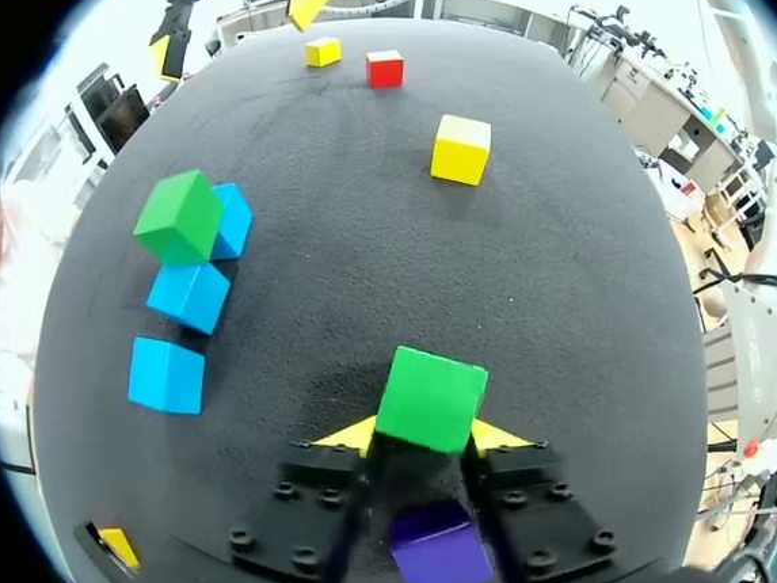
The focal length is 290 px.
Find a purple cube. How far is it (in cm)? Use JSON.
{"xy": [438, 552], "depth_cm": 7.2}
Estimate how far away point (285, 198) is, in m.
0.15
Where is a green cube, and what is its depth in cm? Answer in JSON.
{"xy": [430, 397], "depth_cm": 8.9}
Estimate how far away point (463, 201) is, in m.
0.16
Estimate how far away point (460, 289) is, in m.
0.14
